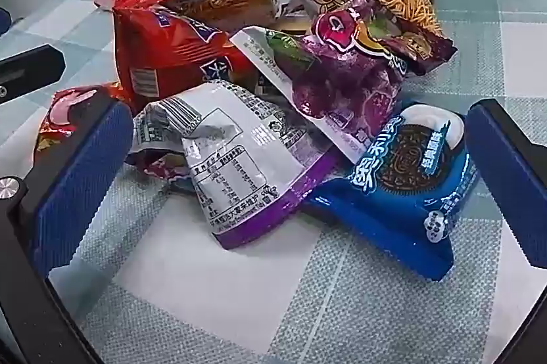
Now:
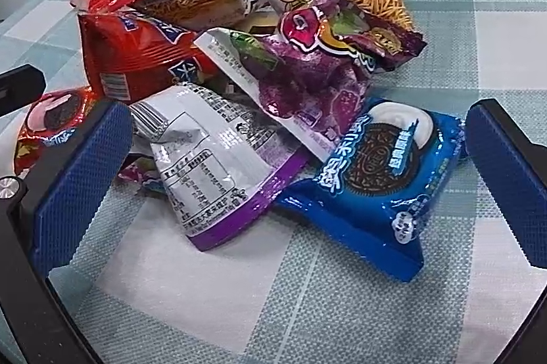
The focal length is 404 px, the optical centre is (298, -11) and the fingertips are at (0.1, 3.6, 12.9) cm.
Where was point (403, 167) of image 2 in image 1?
[436, 167]
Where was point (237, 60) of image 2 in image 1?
[272, 59]
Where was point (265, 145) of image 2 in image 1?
[297, 144]
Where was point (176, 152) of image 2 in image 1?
[208, 148]
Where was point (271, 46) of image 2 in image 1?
[307, 46]
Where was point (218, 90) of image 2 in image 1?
[250, 89]
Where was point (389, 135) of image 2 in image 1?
[421, 136]
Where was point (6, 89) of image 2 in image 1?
[24, 68]
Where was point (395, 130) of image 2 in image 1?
[427, 131]
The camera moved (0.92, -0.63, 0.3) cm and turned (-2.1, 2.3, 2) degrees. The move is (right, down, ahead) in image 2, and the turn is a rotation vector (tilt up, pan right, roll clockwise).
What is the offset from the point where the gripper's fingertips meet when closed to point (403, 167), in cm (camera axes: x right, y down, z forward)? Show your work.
Match in image 1: (436, 167)
Lens distortion: too large to triangulate
Estimated depth ≈ 14.2 cm
Right of the camera ≈ 4.1 cm
Down from the camera ≈ 6.9 cm
Offset = (right, down, depth) − fingertips = (4.1, 6.9, 14.2) − (0.1, 3.6, 12.9) = (4.0, 3.3, 1.3) cm
Between the fingers? no
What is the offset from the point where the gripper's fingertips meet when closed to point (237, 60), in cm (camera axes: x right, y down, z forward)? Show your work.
Match in image 1: (272, 59)
Lens distortion: small
Corrected for the turn = (272, 59) rotated by (2.1, -2.3, -2) degrees = (258, 45)
Disparity in x = 258 − 237 = 21 px
Pixels from centre = 258 − 298 = -40 px
Depth = (focal length × move right − pixels from centre × move ahead) / disparity = (404 × 0.92 − (-40) × 0.3) / 21 = (371.68 − (-12)) / 21 = 383.68 / 21 = 18.3 cm
Right of the camera = (x − centre x) × depth / focal length = (237 − 298) × 18.3 / 404 = -2.8 cm
Down from the camera = (y − centre y) × depth / focal length = (60 − (-11)) × 18.3 / 404 = 3.2 cm
Offset = (right, down, depth) − fingertips = (-2.8, 3.2, 18.3) − (0.1, 3.6, 12.9) = (-2.9, -0.4, 5.4) cm
Between the fingers? no
